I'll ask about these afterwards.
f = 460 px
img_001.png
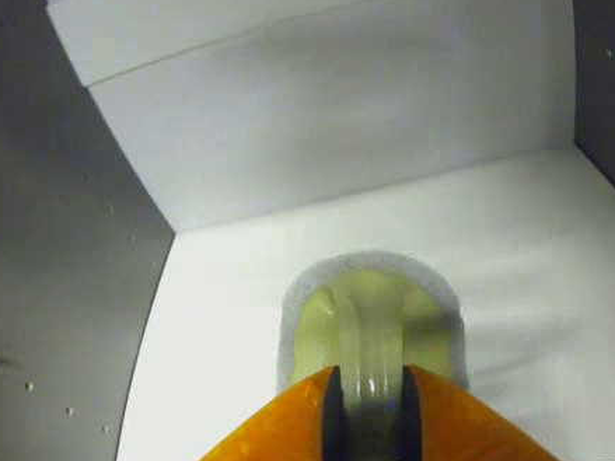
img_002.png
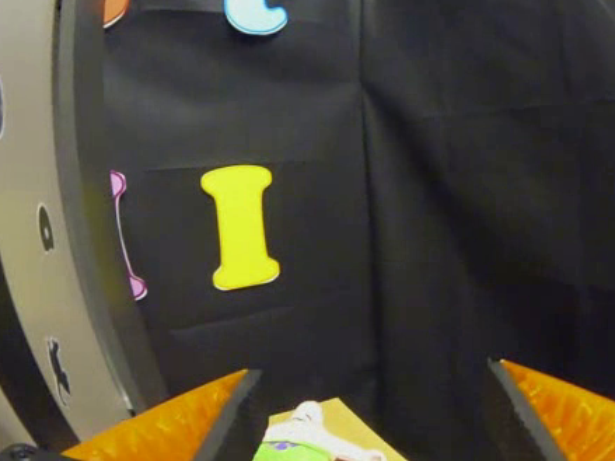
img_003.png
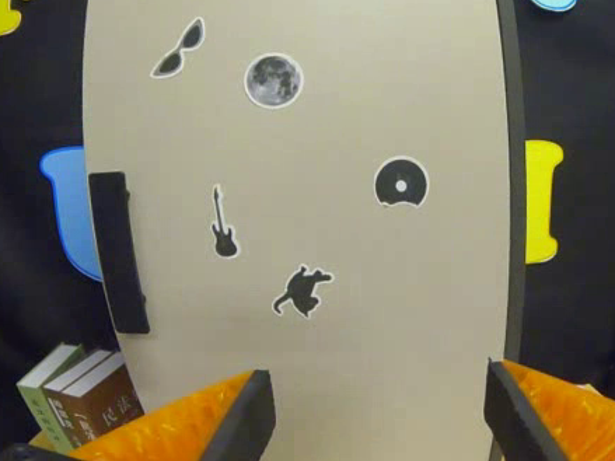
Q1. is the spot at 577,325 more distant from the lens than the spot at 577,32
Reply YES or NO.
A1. YES

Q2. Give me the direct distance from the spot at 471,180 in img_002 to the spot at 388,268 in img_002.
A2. approximately 0.444 meters

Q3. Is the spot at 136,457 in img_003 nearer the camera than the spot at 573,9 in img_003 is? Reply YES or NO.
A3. YES

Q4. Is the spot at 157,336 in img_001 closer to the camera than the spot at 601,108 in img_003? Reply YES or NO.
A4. YES

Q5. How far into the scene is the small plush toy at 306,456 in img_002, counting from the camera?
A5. approximately 0.695 meters

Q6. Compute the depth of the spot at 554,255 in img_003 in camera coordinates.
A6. approximately 1.147 meters

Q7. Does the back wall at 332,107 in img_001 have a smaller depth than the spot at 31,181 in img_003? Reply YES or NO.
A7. YES

